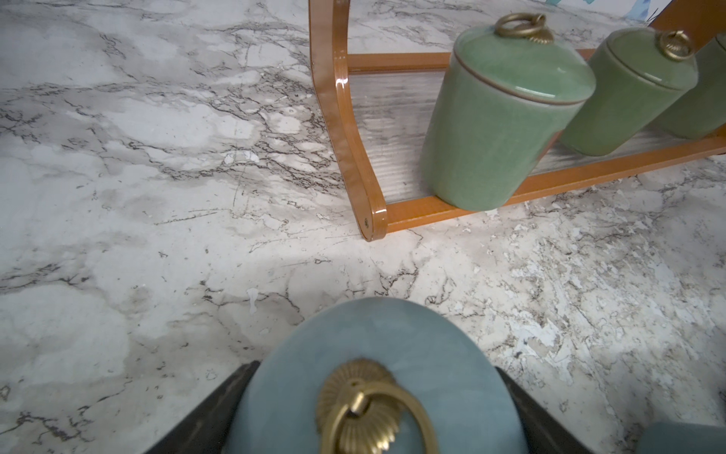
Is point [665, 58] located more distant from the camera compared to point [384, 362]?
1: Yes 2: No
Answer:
1: Yes
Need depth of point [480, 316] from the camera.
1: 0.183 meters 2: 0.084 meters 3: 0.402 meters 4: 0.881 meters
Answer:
1: 0.183 meters
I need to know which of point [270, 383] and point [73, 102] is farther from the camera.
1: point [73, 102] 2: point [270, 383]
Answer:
1: point [73, 102]
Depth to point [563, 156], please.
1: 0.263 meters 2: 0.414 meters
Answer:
1: 0.263 meters
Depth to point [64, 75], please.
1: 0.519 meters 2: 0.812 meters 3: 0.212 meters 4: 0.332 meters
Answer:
3: 0.212 meters
